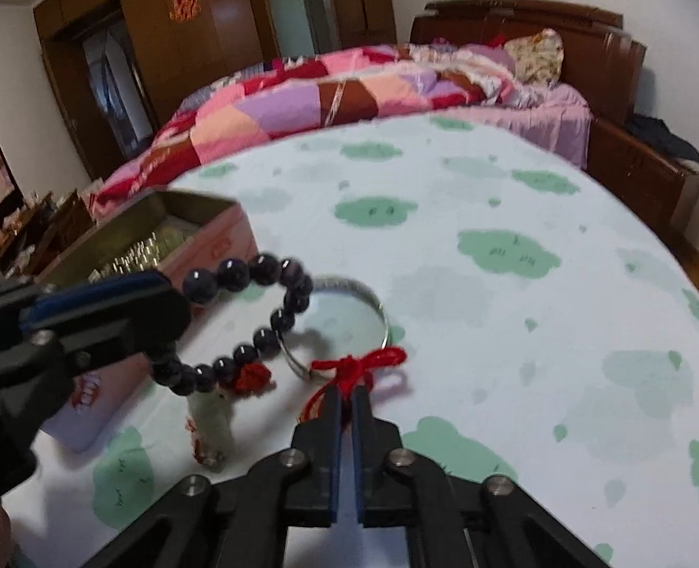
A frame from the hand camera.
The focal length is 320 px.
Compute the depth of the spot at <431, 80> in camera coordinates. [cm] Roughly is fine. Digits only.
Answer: 96
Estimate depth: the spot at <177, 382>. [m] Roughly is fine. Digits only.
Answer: 0.11
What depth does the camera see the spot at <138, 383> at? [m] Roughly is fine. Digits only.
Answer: 0.15
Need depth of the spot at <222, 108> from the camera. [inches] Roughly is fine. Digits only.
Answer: 33
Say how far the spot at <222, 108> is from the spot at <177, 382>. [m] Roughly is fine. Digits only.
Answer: 0.99
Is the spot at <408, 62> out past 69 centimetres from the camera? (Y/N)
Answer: Y.
